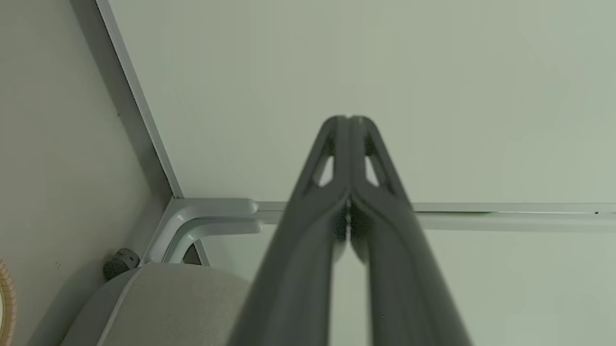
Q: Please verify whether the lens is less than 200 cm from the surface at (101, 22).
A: Yes.
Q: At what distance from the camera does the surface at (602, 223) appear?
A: Approximately 80.0 cm.
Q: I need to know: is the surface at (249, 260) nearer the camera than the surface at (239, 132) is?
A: No.
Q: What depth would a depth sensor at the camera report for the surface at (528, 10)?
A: Approximately 57.1 cm.
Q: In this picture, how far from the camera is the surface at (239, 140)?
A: Approximately 82.0 cm.
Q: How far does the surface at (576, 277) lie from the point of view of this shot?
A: Approximately 91.1 cm.
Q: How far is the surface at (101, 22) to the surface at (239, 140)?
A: Approximately 32.3 cm.
